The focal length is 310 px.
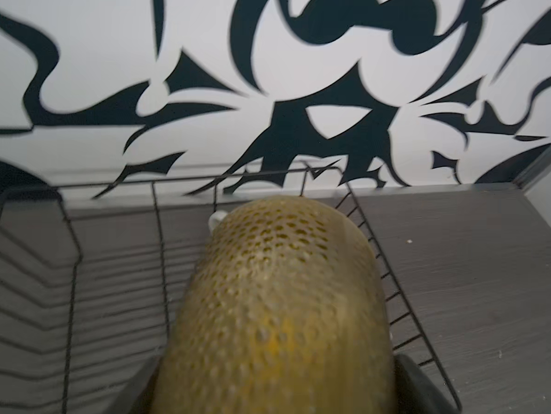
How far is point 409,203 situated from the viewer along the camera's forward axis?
690mm

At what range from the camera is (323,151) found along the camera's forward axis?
0.596 metres

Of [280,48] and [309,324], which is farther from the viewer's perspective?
[280,48]

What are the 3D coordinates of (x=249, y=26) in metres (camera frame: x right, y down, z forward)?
(-0.034, -0.216, 0.392)

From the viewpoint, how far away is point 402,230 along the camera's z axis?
0.637 meters

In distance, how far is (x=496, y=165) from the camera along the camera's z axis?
0.786 metres

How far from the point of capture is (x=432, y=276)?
1.903 ft

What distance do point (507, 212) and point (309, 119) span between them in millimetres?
559

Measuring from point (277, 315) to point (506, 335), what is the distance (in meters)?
0.636

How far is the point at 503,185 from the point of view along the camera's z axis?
807 mm

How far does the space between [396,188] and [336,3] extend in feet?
1.460

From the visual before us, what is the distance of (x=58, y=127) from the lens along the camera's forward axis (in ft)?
1.382

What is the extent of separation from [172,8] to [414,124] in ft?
1.548

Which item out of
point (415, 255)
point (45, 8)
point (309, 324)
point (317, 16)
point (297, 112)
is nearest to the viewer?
point (309, 324)

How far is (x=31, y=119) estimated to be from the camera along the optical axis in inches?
15.86

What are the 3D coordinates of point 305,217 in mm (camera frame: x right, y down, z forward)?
(9, 3, 98)

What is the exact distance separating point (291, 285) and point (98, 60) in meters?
0.412

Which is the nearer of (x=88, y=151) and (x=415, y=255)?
(x=88, y=151)

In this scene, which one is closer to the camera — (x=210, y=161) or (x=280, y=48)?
(x=280, y=48)

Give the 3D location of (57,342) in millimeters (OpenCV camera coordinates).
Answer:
(-267, 155, 380)

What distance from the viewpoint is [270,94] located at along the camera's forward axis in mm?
475

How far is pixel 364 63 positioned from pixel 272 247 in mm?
468

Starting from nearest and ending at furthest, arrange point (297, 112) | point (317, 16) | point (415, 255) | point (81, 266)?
point (317, 16) → point (81, 266) → point (297, 112) → point (415, 255)
